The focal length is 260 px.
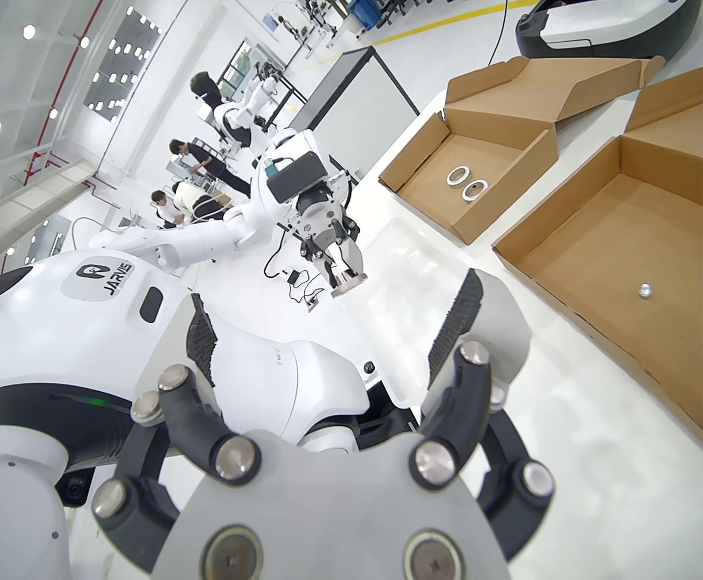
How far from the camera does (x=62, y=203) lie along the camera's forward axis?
4770mm

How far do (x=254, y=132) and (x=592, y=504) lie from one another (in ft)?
7.512

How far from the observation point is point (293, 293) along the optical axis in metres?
2.565

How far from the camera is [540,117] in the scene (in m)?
0.407

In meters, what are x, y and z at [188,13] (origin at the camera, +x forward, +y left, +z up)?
(4.099, 2.502, 4.547)

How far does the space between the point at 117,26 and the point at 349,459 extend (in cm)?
697.0

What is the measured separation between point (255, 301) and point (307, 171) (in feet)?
9.926

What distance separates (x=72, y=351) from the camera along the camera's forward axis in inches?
10.24

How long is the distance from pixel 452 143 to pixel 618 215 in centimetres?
41.9

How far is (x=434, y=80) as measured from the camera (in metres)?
2.225

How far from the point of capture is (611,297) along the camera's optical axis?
0.298 meters

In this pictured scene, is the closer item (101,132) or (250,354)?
(250,354)

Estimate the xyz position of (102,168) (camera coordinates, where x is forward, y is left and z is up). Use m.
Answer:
(5.099, 4.701, 2.279)

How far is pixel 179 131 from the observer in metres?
5.032

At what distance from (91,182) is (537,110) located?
7.306 meters

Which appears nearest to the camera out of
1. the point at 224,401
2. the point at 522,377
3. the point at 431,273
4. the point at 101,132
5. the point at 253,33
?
the point at 522,377

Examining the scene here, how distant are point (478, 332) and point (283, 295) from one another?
2.693m

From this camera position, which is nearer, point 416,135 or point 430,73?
point 416,135

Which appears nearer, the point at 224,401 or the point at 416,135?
the point at 224,401

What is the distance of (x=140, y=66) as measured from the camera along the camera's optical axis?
442.1cm

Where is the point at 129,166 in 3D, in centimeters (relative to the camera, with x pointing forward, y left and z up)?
(519.0, 419.6, 233.8)

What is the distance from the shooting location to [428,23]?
280.2 cm

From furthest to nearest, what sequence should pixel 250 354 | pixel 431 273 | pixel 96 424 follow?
pixel 431 273
pixel 250 354
pixel 96 424
